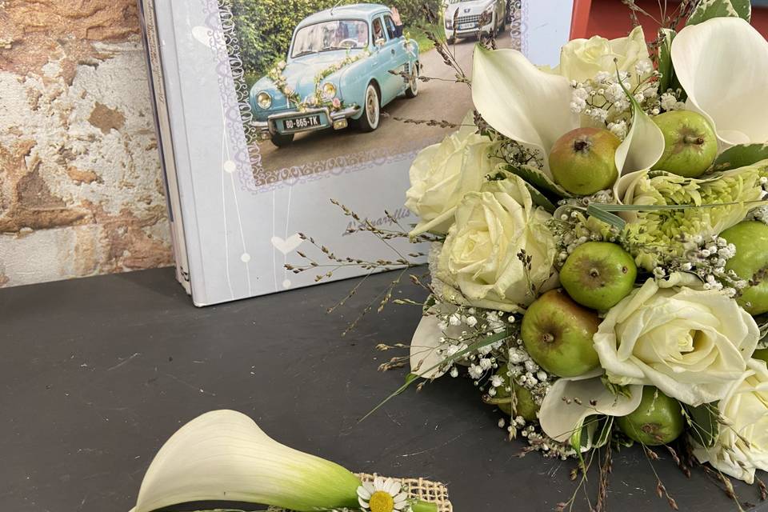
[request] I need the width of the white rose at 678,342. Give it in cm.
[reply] around 7.5 cm
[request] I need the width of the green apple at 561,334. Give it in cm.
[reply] around 3.9 cm
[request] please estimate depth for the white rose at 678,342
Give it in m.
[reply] around 0.400 m
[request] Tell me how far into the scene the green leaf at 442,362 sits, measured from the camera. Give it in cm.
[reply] around 45.2 cm
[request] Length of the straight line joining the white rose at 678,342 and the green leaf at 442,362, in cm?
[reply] around 11.9 cm
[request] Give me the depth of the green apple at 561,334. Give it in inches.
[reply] around 16.5 in
